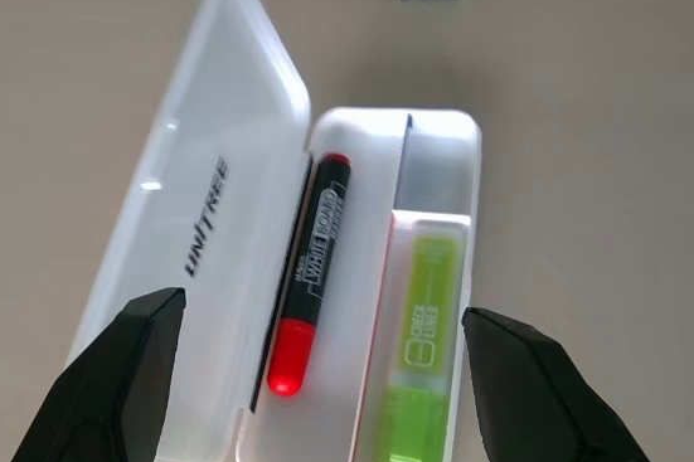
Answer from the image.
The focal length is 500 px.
The marker at (320, 224) width?
A) 1.5 cm
B) 2.8 cm

A

